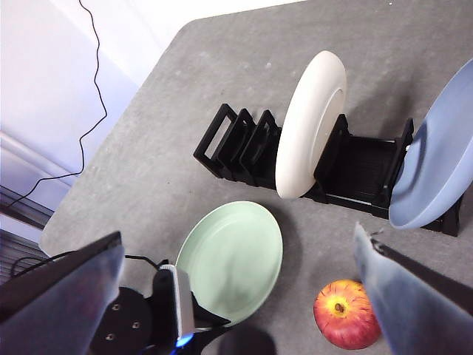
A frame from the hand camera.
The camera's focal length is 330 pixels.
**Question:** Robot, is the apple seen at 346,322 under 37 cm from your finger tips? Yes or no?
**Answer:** Yes

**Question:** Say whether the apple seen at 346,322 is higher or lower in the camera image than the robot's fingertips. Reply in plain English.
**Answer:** In the camera image, the apple seen at 346,322 appears lower than the robot's fingertips.

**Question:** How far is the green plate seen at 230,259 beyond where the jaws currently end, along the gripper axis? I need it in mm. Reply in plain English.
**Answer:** The axial distance from the jaws to the green plate seen at 230,259 is 332 mm.

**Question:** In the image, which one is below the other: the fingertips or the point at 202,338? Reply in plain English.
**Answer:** The point at 202,338 appears below the fingertips in the image.

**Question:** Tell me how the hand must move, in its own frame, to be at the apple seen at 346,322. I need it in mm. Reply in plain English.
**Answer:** The fingertips will meet the apple seen at 346,322 after a gripper-frame move of 109 mm right, 194 mm down and 152 mm forward.

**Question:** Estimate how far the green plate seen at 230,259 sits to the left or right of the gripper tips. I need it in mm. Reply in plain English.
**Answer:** The arm's lateral step to align the jaws with the green plate seen at 230,259 is 17 mm left.

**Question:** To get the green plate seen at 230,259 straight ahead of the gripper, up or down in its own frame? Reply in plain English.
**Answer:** To aim directly at the green plate seen at 230,259, the end effector must shift, in its own frame, down.

